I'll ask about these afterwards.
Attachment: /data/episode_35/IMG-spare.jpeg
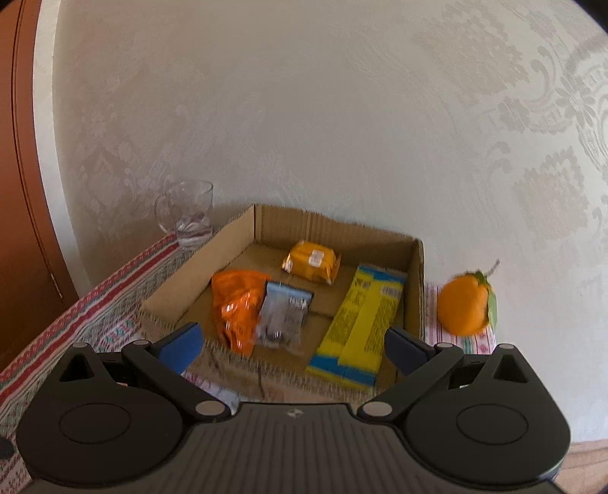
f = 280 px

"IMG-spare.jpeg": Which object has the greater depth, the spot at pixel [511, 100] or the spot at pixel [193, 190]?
the spot at pixel [193, 190]

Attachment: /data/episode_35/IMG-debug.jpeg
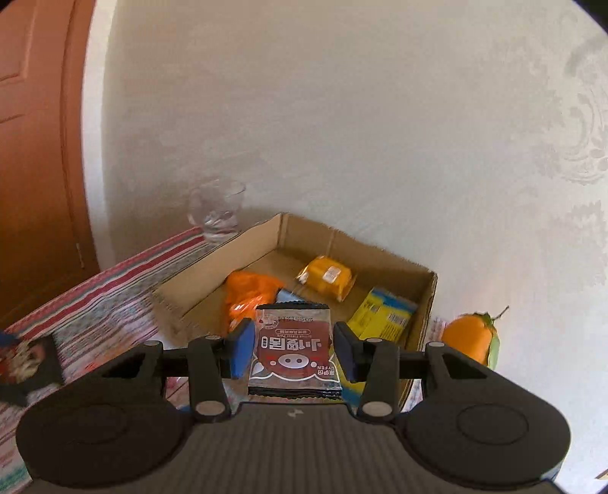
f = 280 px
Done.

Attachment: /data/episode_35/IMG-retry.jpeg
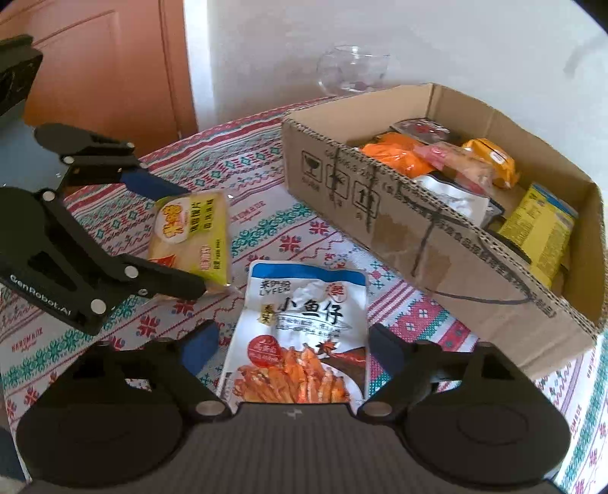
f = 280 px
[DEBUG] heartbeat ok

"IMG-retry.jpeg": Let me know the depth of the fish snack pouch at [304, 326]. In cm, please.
14.1 cm

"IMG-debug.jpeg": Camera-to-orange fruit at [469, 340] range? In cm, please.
28.6 cm

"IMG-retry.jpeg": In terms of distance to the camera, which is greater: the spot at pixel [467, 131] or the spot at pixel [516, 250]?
the spot at pixel [467, 131]

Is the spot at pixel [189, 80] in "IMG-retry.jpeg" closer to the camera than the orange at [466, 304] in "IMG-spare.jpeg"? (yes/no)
no

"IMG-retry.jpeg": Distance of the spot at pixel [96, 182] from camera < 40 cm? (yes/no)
yes

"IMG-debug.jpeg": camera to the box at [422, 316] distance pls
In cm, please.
29.8 cm

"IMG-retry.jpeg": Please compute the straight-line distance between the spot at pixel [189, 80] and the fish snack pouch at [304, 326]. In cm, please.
87.7 cm

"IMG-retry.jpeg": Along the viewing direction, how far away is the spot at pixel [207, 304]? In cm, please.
17.1 cm

